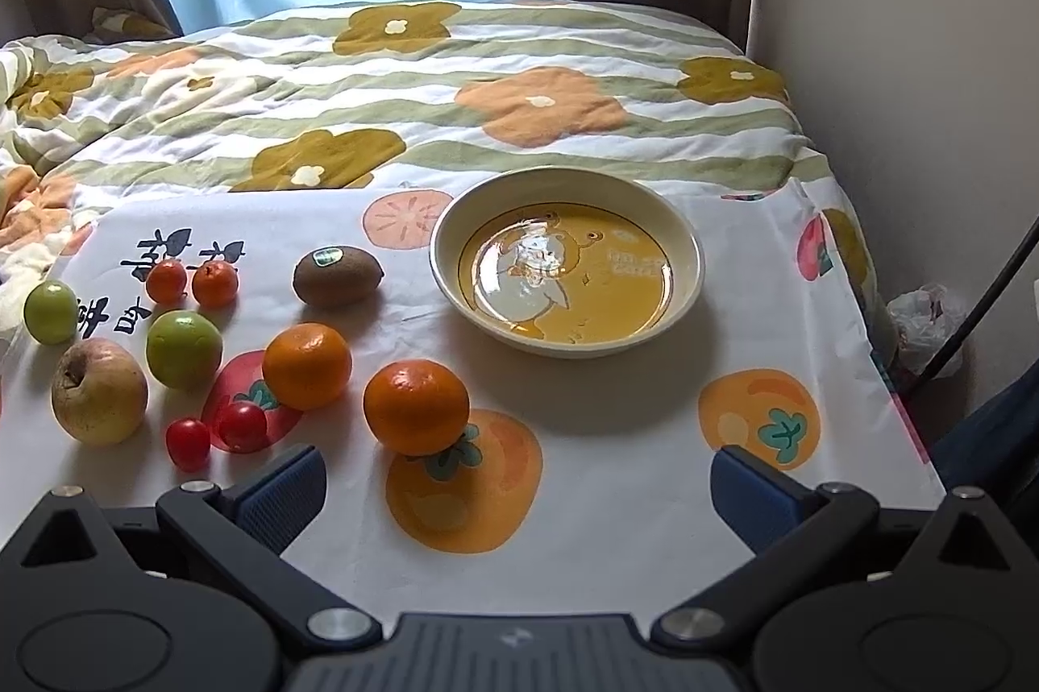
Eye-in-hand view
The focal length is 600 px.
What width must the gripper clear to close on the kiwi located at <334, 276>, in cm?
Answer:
Roughly 4.4 cm
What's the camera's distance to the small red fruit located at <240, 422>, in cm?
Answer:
Roughly 34.4 cm
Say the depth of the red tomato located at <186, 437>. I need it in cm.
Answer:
Roughly 33.2 cm
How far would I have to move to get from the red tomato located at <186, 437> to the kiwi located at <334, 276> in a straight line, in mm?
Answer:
Roughly 155 mm
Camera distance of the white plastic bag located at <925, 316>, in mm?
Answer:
Roughly 788 mm
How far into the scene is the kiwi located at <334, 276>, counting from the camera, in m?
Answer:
Roughly 0.417 m
